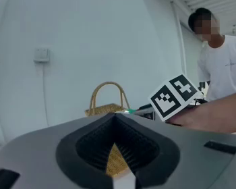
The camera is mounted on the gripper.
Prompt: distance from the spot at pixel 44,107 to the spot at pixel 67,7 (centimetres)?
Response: Roughly 67.2 centimetres in a straight line.

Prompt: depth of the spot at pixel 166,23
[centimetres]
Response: That's 119.1 centimetres.

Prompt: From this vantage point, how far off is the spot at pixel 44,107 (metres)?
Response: Maybe 0.541 metres.

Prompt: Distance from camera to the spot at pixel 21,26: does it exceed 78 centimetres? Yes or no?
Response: No.

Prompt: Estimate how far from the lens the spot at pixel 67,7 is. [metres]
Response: 0.470 metres from the camera.

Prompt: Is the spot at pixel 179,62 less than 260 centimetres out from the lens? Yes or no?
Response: Yes.

